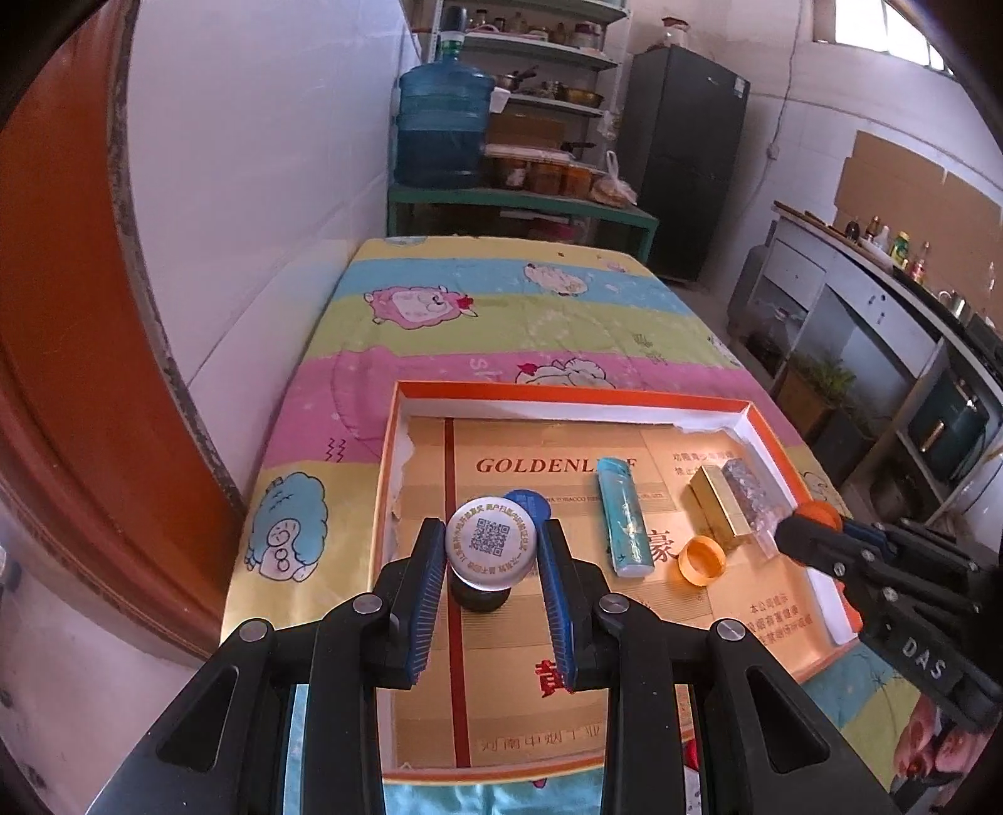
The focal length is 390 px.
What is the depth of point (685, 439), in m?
0.290
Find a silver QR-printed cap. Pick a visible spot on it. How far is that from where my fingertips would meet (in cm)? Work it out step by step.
Where the fingertips would meet: at (493, 529), depth ≈ 13.1 cm
Silver QR-printed cap: at (491, 544), depth ≈ 11.6 cm
Forward = object depth - fingertip depth = 11.6 - 13.1 = -1.5 cm
Right of the fingertips ≈ -0.1 cm
Down from the fingertips ≈ 0.1 cm
Distance = sqrt(forward^2 + right^2 + down^2) = sqrt((-1.5)^2 + (-0.1)^2 + 0.1^2) = 1.5 cm
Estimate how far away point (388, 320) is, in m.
0.374
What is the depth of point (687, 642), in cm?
6.7
